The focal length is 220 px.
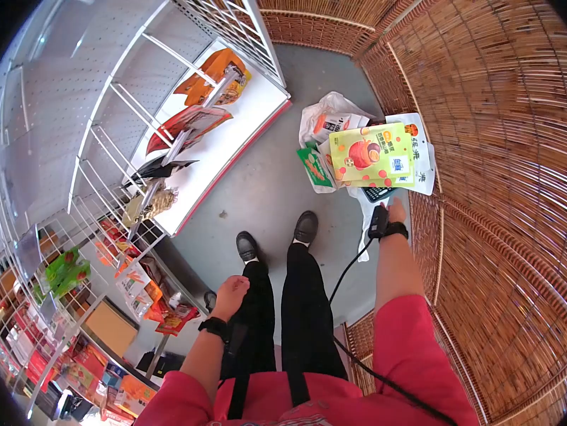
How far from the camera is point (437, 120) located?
15.41 inches

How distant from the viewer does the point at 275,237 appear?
968 millimetres

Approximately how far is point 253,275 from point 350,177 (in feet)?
1.819

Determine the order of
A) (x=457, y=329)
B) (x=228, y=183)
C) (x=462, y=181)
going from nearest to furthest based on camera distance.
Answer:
(x=462, y=181)
(x=457, y=329)
(x=228, y=183)

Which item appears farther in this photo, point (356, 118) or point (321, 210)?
point (321, 210)

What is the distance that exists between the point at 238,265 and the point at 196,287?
31.2 centimetres

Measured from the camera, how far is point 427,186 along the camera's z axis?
1.833 feet

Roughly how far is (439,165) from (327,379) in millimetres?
615

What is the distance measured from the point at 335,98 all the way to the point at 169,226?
0.827 metres

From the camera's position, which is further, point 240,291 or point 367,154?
point 367,154

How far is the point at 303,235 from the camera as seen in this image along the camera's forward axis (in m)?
0.896

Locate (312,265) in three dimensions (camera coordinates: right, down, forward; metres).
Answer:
(0.111, 0.206, 0.832)

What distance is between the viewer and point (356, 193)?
2.771 ft

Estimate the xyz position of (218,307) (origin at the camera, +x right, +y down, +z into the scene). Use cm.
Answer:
(-13.7, 19.6, 40.9)

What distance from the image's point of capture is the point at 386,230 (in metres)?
0.395

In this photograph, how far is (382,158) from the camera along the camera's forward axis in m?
0.568

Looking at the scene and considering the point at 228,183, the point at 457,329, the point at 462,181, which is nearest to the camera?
the point at 462,181

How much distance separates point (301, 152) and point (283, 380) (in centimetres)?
72.5

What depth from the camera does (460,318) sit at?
47.9 cm

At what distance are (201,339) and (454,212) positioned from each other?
69.1cm

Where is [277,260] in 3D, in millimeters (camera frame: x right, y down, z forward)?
(-27, 221, 991)

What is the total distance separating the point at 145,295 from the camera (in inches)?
30.73
